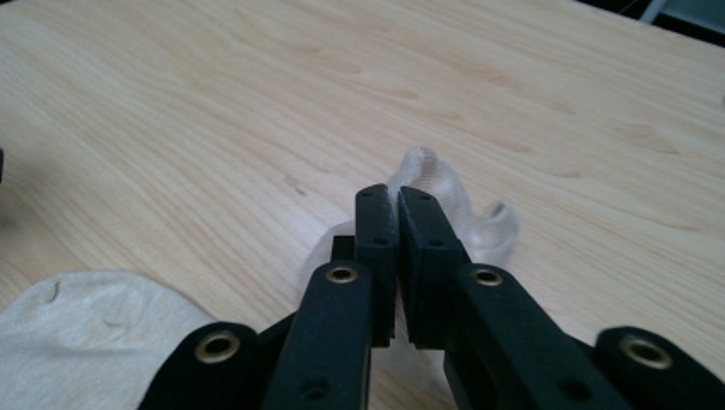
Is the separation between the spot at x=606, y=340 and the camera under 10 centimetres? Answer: yep
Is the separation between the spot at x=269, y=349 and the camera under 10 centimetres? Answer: yep
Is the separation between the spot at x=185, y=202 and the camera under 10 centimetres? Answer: nope
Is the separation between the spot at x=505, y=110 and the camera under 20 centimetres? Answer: nope
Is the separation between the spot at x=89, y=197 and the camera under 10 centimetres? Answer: nope
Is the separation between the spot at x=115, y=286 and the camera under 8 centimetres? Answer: nope
